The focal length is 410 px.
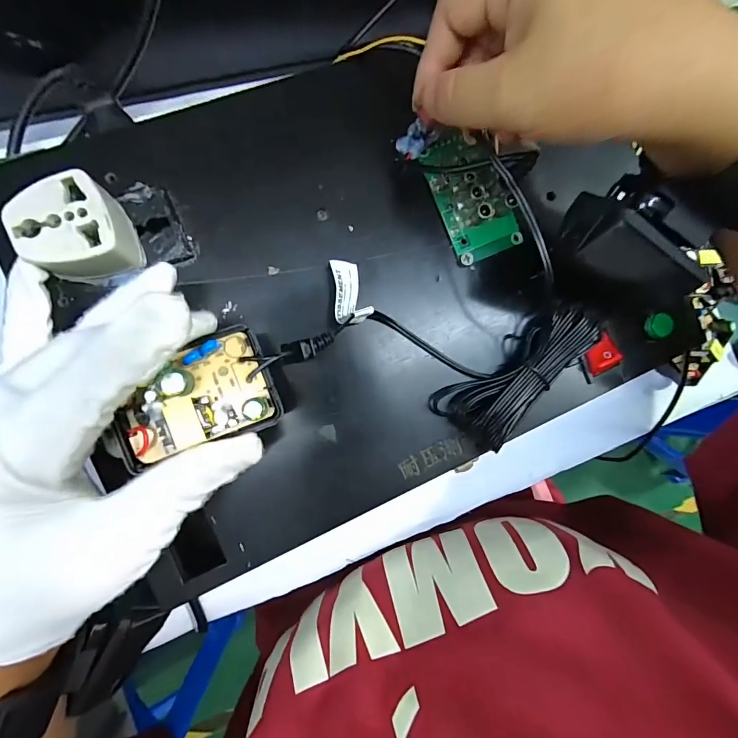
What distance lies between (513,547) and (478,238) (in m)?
0.178

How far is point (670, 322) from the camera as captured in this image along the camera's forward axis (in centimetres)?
24.0

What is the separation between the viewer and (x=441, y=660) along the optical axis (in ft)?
0.683

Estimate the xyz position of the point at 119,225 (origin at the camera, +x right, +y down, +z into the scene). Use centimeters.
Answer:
(-11.6, -6.7, 19.0)

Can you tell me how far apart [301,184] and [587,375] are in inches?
7.71

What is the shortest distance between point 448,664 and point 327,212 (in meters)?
0.241

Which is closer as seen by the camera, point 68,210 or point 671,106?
point 671,106

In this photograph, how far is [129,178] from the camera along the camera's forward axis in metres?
0.197

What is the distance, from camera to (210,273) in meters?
0.205

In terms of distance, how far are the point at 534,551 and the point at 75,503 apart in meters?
0.220

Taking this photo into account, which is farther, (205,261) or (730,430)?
(730,430)

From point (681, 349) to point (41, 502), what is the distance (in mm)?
325

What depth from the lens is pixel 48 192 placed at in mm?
162

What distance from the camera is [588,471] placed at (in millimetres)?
1124

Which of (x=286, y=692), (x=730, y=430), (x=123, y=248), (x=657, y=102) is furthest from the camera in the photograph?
(x=730, y=430)

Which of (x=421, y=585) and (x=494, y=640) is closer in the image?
(x=494, y=640)

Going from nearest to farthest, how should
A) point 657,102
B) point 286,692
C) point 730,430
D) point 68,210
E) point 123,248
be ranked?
point 657,102 → point 68,210 → point 123,248 → point 286,692 → point 730,430

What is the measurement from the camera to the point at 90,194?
0.542 feet

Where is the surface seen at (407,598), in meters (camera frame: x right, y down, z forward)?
(0.023, 0.134, 0.239)

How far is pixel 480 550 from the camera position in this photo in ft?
0.789

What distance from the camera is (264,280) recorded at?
0.211 meters

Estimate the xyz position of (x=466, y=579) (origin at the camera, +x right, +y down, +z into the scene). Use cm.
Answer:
(5.5, 12.0, 23.2)

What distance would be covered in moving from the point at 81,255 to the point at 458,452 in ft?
0.654
